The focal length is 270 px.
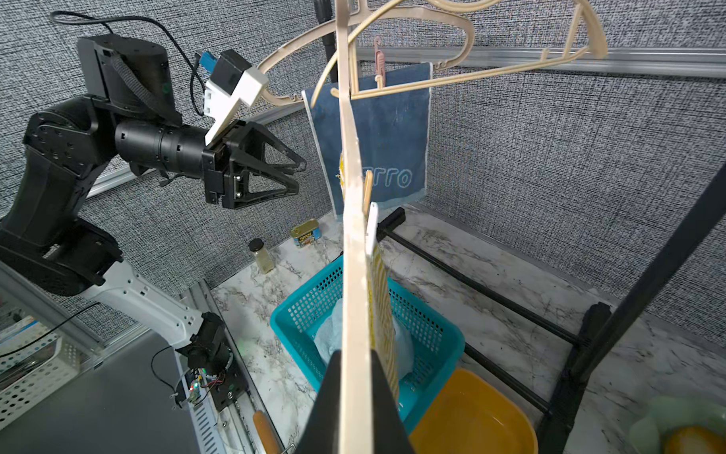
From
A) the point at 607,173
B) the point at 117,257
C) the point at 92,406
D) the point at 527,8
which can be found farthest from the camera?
the point at 92,406

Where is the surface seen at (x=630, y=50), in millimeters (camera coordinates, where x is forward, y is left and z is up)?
(444, -443, 273)

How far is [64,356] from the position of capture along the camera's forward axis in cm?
65.2

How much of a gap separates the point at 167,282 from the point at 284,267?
0.350 meters

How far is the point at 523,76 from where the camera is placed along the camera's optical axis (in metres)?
0.585

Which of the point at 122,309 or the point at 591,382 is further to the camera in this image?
the point at 591,382

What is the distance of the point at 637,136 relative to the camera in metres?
0.501

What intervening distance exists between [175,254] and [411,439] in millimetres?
767

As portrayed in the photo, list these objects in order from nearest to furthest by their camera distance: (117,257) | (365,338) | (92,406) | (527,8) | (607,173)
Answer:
(365,338)
(117,257)
(527,8)
(607,173)
(92,406)

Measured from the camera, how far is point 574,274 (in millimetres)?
715

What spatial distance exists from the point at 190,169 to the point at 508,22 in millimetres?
657

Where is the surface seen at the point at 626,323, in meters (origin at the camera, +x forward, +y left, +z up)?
(0.379, -0.357, -0.122)

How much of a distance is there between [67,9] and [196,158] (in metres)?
0.530

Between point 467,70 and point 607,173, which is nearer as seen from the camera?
point 607,173

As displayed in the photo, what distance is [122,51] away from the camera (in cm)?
24.3

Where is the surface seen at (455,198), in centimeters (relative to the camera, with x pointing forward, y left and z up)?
(90.2, -30.8, 9.3)

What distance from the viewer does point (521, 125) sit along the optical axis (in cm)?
64.0

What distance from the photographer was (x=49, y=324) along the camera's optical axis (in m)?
0.635

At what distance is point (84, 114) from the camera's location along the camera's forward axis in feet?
0.891

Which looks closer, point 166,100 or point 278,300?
point 166,100

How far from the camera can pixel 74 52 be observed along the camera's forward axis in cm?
50.5

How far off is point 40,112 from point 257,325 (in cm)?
58.7

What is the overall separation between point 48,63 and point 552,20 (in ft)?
3.201
